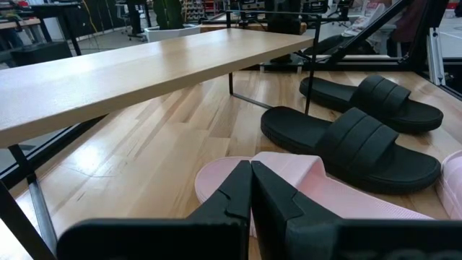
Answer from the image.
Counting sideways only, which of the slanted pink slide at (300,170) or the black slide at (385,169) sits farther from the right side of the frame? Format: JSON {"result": "the slanted pink slide"}
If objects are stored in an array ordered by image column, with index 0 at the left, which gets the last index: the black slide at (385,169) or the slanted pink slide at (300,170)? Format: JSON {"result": "the black slide"}
